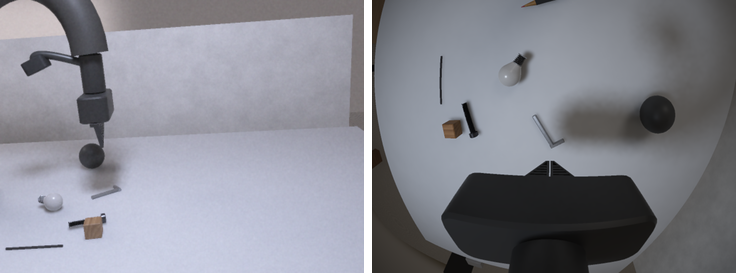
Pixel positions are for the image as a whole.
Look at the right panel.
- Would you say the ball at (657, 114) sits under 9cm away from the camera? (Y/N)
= N
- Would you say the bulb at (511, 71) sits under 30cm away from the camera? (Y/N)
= Y
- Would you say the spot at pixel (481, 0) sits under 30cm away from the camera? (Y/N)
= Y
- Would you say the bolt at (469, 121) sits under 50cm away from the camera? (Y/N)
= Y
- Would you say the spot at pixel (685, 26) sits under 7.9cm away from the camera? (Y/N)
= N
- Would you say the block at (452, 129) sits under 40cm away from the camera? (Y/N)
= Y
